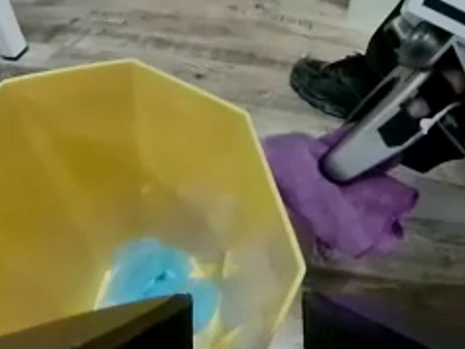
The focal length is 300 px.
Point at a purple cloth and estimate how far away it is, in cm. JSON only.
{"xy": [353, 219], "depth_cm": 20.8}
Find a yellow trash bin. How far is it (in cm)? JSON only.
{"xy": [6, 223], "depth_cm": 14.7}
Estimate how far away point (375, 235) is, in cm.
20.0
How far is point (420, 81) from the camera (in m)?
0.168
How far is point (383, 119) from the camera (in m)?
0.184
